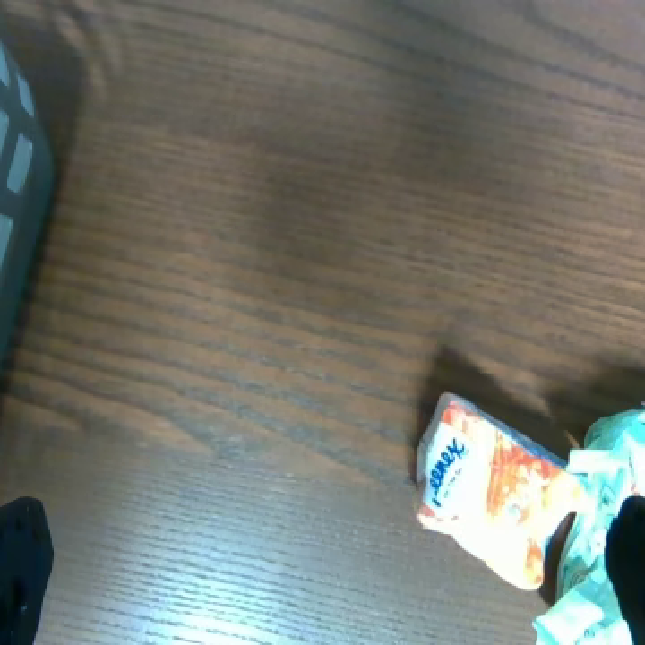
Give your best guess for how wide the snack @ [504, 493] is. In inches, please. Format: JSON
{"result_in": 2.3}
